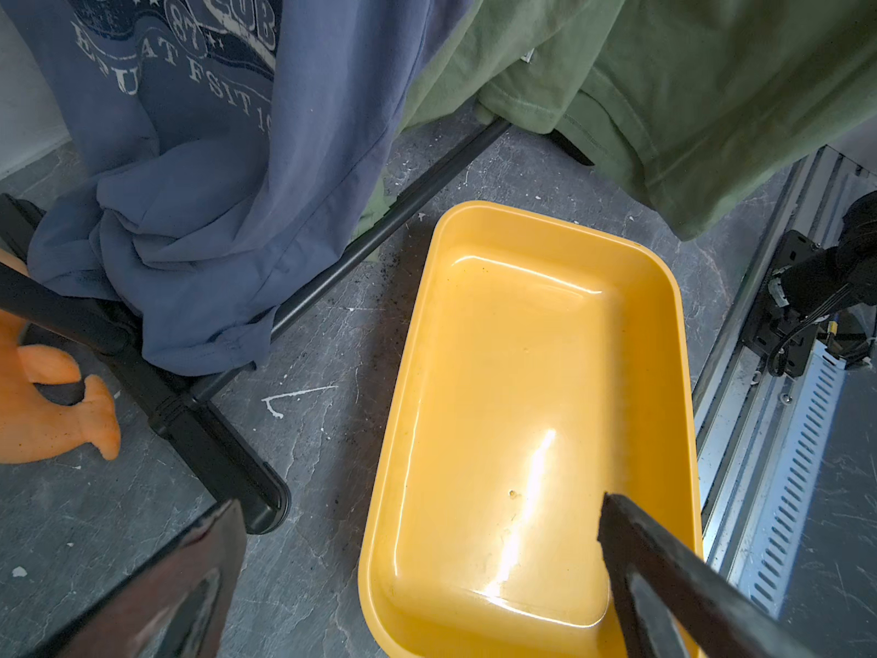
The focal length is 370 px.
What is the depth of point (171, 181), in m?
0.277
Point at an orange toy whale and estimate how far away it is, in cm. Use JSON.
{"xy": [17, 430], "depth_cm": 27.2}
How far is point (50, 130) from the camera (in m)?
0.419
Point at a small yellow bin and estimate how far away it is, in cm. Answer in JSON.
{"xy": [543, 398], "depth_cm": 37.0}
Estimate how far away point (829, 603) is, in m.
0.334
